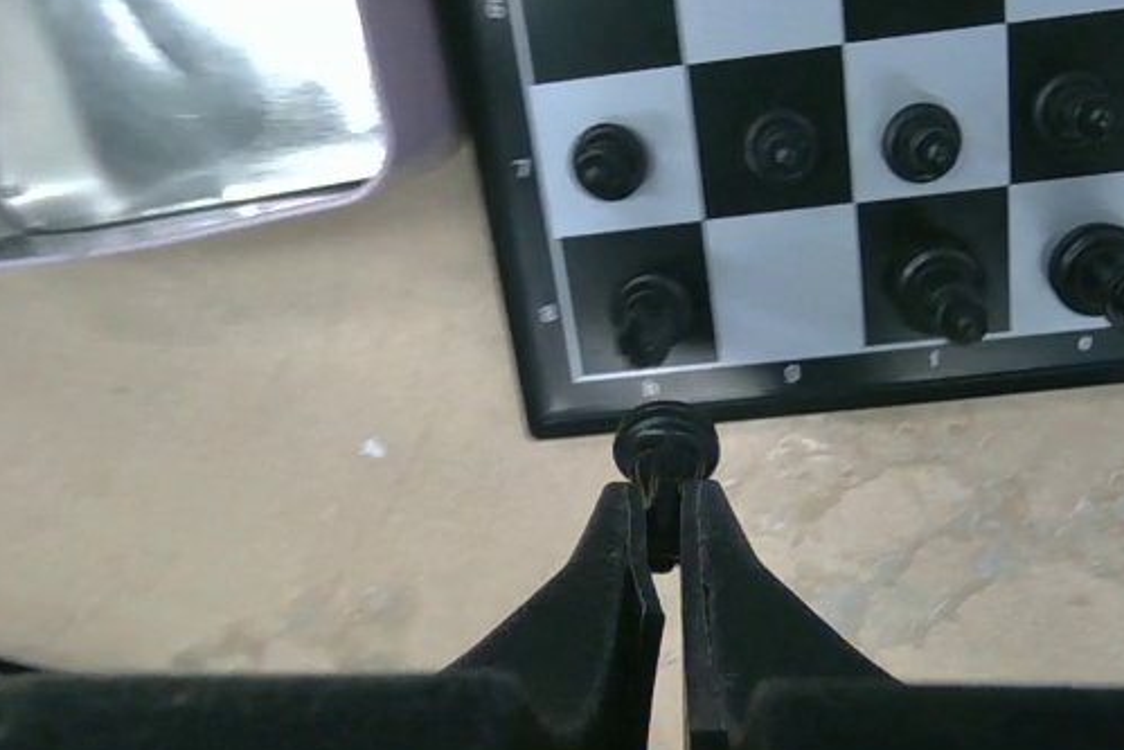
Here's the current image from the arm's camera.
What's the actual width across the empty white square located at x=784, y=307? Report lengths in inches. Approximately 1.2 in
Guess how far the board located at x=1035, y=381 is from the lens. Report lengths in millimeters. Approximately 215 mm
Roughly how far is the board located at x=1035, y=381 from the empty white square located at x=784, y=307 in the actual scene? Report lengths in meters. Approximately 0.058 m
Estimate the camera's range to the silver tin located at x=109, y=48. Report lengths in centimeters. Approximately 21.3 cm
